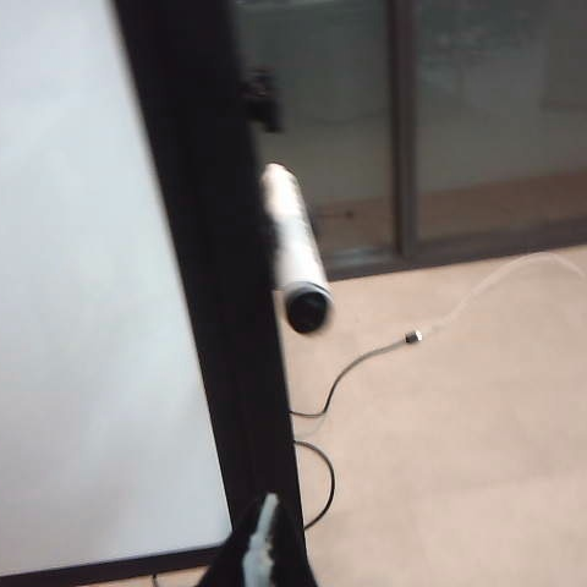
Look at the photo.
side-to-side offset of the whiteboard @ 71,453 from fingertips 4.2 in to the left
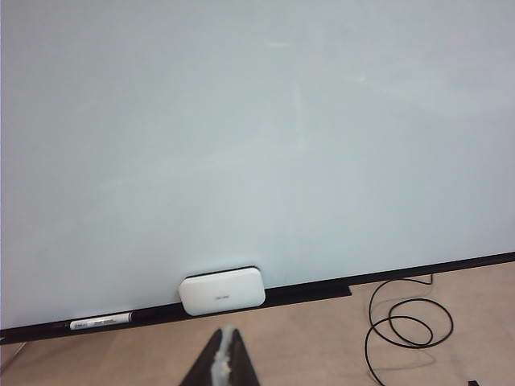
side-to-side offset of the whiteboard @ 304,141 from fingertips 2.3 in to the right
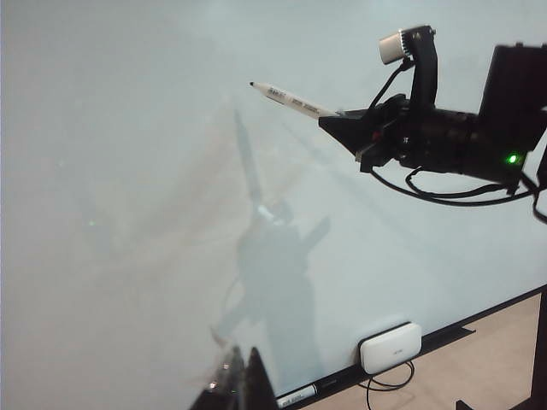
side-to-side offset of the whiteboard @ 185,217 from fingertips 4.8 in to the left
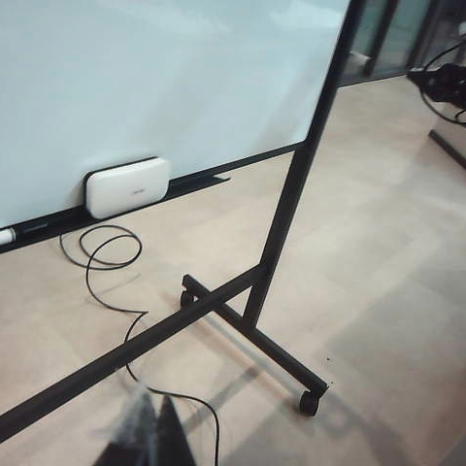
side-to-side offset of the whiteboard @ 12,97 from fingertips 6.9 in to the left
